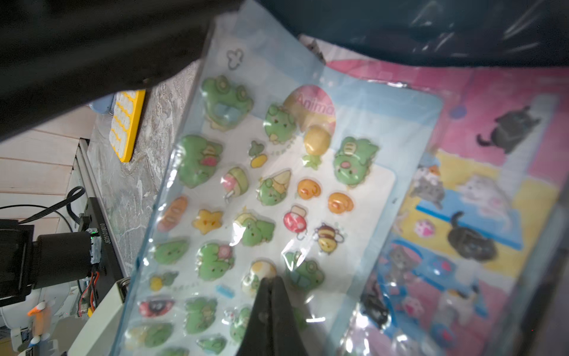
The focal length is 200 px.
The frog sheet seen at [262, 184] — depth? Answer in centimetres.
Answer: 10.1 centimetres.
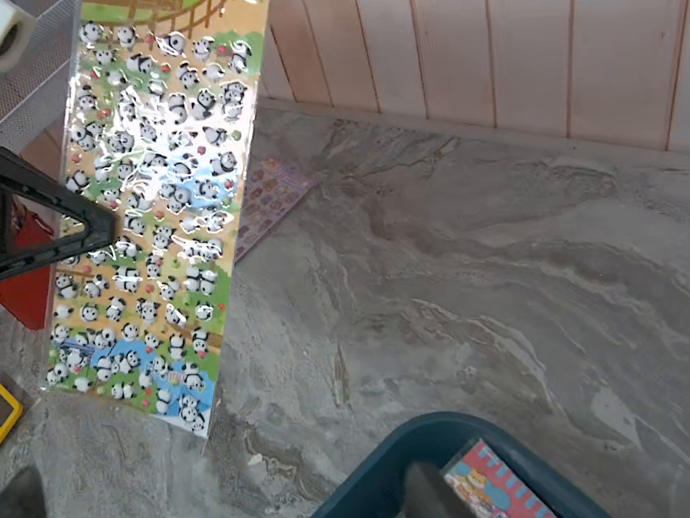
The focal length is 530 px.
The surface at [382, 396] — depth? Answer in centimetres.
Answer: 46.1 centimetres.
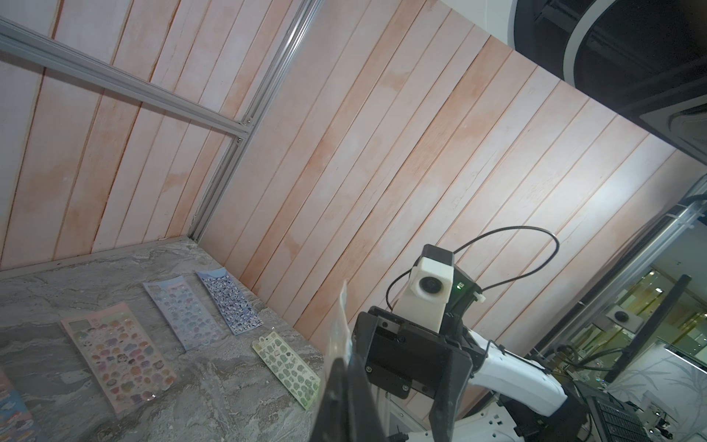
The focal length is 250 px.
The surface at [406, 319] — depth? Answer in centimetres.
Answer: 26.5 centimetres.
